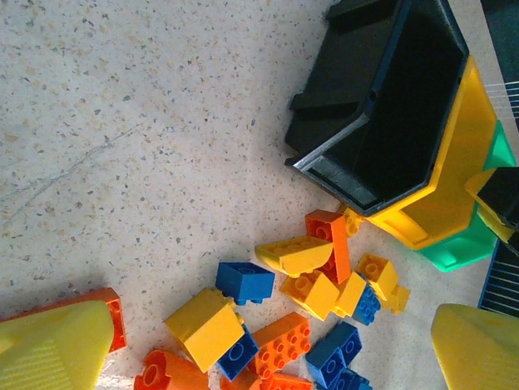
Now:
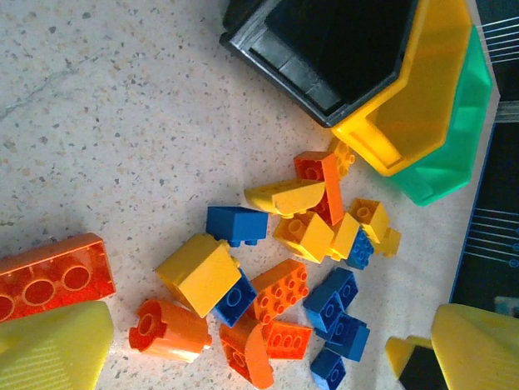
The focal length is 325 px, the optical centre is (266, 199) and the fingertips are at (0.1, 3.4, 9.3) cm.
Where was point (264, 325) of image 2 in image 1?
[263, 380]
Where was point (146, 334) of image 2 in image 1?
[150, 385]
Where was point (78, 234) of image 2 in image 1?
[99, 287]
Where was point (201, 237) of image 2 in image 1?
[210, 293]
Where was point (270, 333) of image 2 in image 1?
[269, 387]
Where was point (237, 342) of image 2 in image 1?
out of view
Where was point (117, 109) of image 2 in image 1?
[145, 176]
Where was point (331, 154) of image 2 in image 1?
[341, 217]
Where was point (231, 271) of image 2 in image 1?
[235, 328]
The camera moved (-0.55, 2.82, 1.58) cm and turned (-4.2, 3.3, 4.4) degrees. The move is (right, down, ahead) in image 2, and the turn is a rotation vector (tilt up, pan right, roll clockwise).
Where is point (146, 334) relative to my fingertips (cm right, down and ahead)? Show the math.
In image 1: (150, 385)
Lens distortion: small
With the camera's turn undone = (150, 385) rotated by (4.2, -3.3, -4.4) degrees = (147, 367)
Parallax in y = 367 - 334 = 33 px
Pixels from centre = 367 - 199 = 168 px
Depth = (focal length * move down - pixels from centre * move ahead) / parallax = (325 * 2.82 - 168 * 1.58) / 33 = (916.5 - 265.44) / 33 = 651.06 / 33 = 19.7 cm
Right of the camera = (x - centre x) * depth / focal length = (146 - 266) * 19.7 / 325 = -7.3 cm
Down from the camera = (y - centre y) * depth / focal length = (334 - 199) * 19.7 / 325 = 8.2 cm
From the fingertips = (right, down, depth) - fingertips = (-7.3, 8.2, 19.7) - (0.1, 3.4, 9.3) = (-7.4, 4.8, 10.4) cm
Between the fingers? no
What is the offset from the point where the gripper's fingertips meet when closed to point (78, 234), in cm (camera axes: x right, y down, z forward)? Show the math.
In image 1: (99, 287)
Lens distortion: small
With the camera's turn undone = (99, 287) rotated by (4.2, -3.3, -4.4) degrees = (85, 278)
Parallax in y = 278 - 234 = 44 px
Pixels from centre = 278 - 199 = 79 px
Depth = (focal length * move down - pixels from centre * move ahead) / parallax = (325 * 2.82 - 79 * 1.58) / 44 = (916.5 - 124.82) / 44 = 791.68 / 44 = 18.0 cm
Right of the camera = (x - centre x) * depth / focal length = (78 - 266) * 18.0 / 325 = -10.4 cm
Down from the camera = (y - centre y) * depth / focal length = (234 - 199) * 18.0 / 325 = 1.9 cm
From the fingertips = (right, down, depth) - fingertips = (-10.4, 1.9, 18.0) - (0.1, 3.4, 9.3) = (-10.5, -1.5, 8.7) cm
Between the fingers? no
